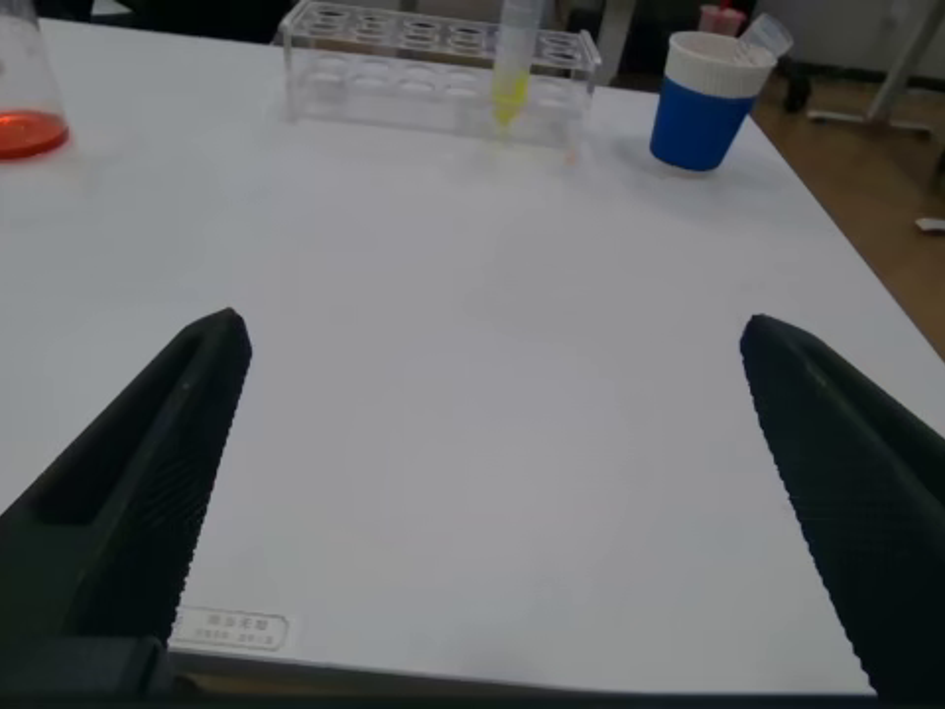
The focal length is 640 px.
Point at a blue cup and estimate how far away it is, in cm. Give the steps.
Pixel: (717, 67)
Edges: (659, 93), (748, 111)
Size in pixels = √((748 - 659)² + (111 - 93)²) = 91 px
Physical size ≈ 6.5 cm
Distance from the camera = focal length · physical size / size in pixels = 640 · 6.5 / 91 = 45.7 cm
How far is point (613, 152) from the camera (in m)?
0.528
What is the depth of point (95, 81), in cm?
53.2
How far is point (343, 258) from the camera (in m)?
0.383
